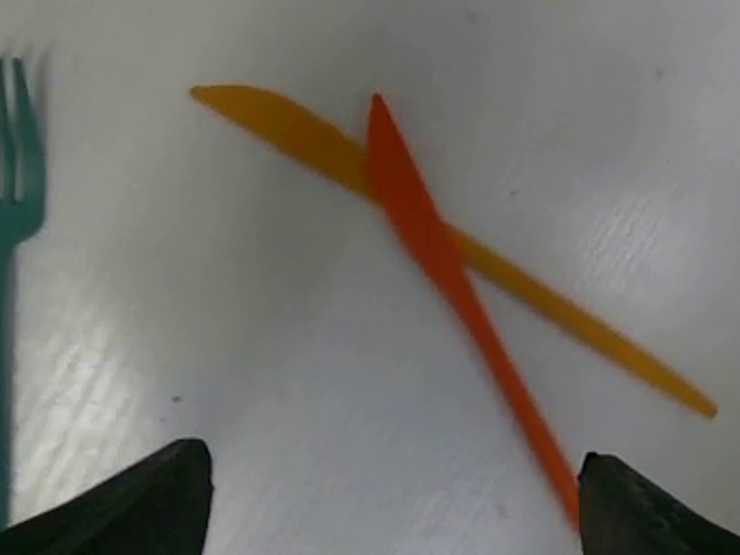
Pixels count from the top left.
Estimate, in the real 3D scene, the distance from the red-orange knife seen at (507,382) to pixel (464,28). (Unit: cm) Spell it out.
eleven centimetres
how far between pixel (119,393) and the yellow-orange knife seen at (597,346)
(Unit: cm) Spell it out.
fifteen centimetres
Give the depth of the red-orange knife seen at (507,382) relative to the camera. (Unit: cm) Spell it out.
twenty-six centimetres
